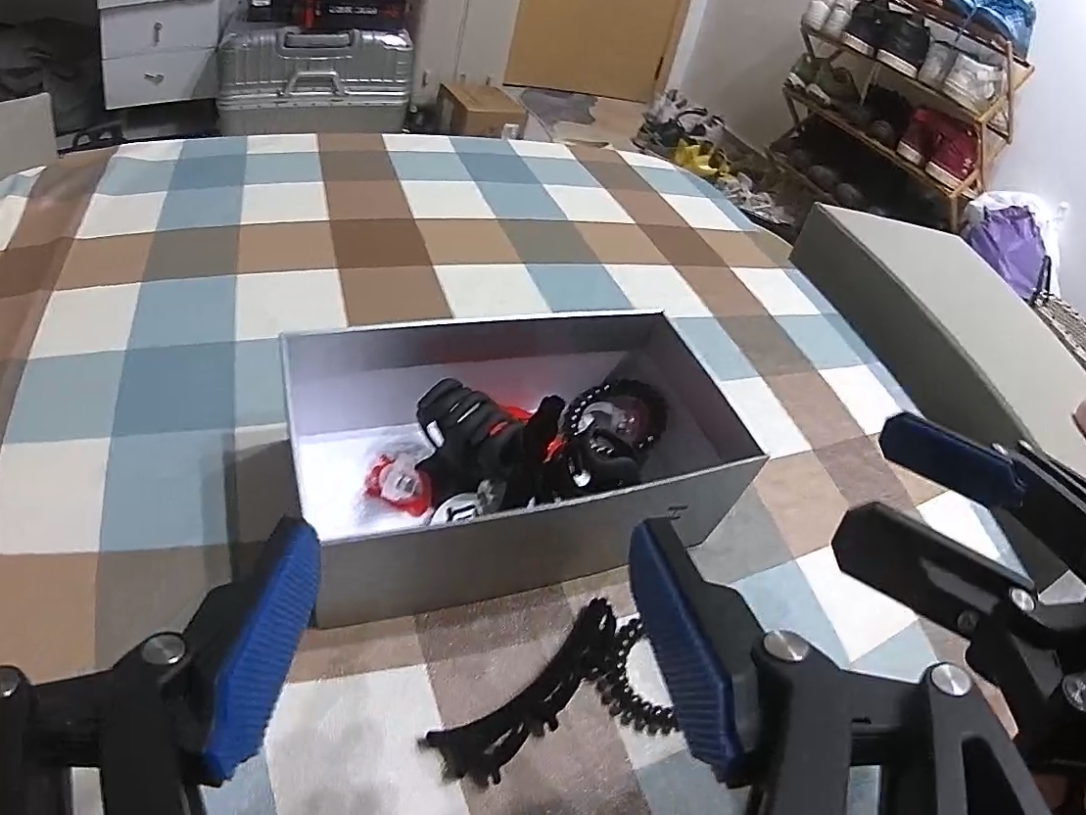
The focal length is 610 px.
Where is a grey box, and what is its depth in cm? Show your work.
Pixel: (351, 385)
Edges: (297, 482), (737, 416)
Size in the image = √((737 − 297)² + (482 − 416)²) = 445 px
True size ≈ 19.3 cm
Distance = focal length × true size ÷ size in the image = 610 × 19.3 ÷ 445 = 26.5 cm
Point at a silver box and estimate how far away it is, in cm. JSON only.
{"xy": [279, 75], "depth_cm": 122.8}
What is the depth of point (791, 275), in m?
0.48
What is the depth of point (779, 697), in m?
0.06
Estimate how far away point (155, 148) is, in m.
0.46
